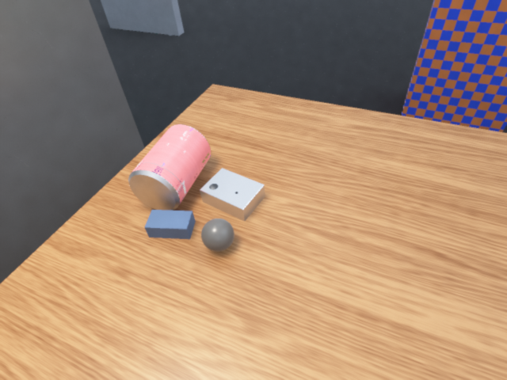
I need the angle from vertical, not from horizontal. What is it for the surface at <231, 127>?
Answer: 90°
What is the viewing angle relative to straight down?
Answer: 45°
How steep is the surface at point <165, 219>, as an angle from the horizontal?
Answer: 0°
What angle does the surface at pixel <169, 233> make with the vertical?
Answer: 0°
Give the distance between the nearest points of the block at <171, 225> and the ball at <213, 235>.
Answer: 20mm
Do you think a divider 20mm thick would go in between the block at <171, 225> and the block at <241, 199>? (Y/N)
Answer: Y
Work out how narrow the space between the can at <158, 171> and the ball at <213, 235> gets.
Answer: 54mm
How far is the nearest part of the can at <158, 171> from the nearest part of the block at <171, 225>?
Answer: 8mm
